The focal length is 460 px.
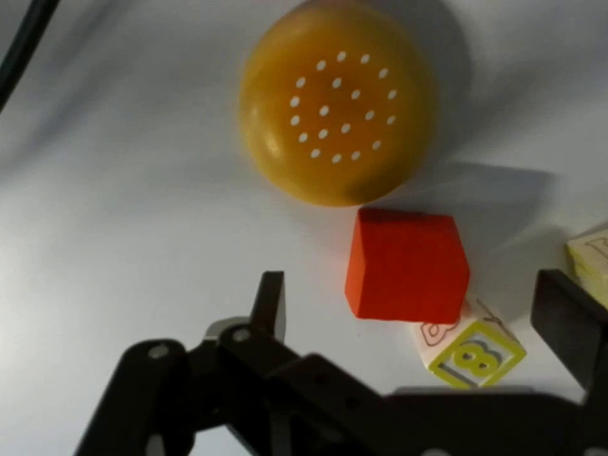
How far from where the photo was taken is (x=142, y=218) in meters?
0.193

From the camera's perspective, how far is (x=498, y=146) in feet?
0.595

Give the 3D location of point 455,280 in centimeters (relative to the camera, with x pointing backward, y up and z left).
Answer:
(-17.0, -2.0, -5.6)

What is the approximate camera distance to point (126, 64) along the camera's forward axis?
167 millimetres

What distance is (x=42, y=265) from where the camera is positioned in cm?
20.1

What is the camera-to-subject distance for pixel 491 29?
0.535 ft

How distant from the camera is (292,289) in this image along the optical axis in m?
0.209

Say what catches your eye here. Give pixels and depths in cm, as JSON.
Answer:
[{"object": "lettered block", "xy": [473, 358], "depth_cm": 19.2}, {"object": "orange block", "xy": [412, 266], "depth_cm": 17.0}]

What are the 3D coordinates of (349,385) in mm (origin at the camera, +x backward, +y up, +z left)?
(-89, -30, -9)

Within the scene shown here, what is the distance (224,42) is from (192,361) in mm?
110

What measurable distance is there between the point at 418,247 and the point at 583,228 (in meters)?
0.083

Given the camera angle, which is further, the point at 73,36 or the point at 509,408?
the point at 73,36

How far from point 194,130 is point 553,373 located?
0.210m

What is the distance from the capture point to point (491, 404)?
3.58 inches

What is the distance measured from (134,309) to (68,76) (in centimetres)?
10.0

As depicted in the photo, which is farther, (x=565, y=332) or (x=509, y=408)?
(x=565, y=332)

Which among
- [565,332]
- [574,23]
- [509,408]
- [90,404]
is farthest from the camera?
[90,404]

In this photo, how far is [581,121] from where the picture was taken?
17.8 centimetres
